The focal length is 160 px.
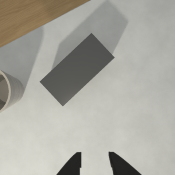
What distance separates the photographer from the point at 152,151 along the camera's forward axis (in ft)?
1.075

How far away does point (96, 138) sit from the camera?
32.1 cm

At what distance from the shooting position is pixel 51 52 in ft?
1.040

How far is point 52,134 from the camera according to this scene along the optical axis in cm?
31.7

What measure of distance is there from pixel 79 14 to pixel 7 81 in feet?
0.652

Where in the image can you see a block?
(77, 69)

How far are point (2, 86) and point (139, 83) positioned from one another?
0.279 m

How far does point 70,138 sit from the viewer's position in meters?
0.319

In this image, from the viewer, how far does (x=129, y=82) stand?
325 millimetres

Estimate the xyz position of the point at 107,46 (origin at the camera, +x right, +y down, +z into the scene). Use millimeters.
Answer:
(40, -84, 323)

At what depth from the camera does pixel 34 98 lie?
315 mm

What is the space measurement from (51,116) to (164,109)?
0.232 m

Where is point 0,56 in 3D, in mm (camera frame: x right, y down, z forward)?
(-179, -63, 311)

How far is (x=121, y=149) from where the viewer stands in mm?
324

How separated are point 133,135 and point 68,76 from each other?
0.605 ft
